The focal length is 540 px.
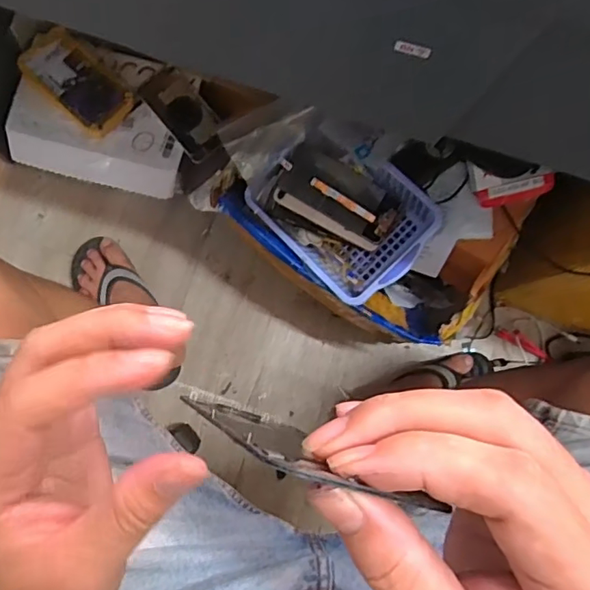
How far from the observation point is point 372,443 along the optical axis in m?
0.165

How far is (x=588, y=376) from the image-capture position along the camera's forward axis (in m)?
0.535

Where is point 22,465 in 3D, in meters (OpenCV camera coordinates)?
(-0.097, 0.061, 0.186)

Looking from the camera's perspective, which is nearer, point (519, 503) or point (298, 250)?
point (519, 503)

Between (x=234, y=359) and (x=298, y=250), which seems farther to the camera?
(x=234, y=359)

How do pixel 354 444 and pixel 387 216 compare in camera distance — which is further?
pixel 387 216

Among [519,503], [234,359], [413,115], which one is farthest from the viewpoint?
[234,359]

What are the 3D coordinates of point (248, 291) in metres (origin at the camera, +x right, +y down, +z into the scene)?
(-0.081, -0.006, 0.937)

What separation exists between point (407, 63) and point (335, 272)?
28.2cm

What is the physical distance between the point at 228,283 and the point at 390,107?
37.7cm

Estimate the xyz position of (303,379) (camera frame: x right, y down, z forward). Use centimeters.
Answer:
(1.4, 14.5, 92.5)

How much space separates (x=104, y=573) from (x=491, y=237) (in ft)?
2.193

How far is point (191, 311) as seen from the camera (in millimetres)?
901

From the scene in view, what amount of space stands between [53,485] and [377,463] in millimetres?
153

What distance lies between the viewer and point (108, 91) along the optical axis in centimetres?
80.1

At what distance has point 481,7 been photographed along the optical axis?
63.0cm

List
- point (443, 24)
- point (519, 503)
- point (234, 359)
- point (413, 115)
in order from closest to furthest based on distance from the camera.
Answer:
point (519, 503) < point (443, 24) < point (413, 115) < point (234, 359)

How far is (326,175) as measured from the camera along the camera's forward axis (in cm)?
72.7

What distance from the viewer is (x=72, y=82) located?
82.2cm

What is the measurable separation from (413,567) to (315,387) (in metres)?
0.767

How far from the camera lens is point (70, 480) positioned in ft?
0.790

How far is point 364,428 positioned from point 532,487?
0.156 ft

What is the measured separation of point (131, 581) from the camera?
1.236ft
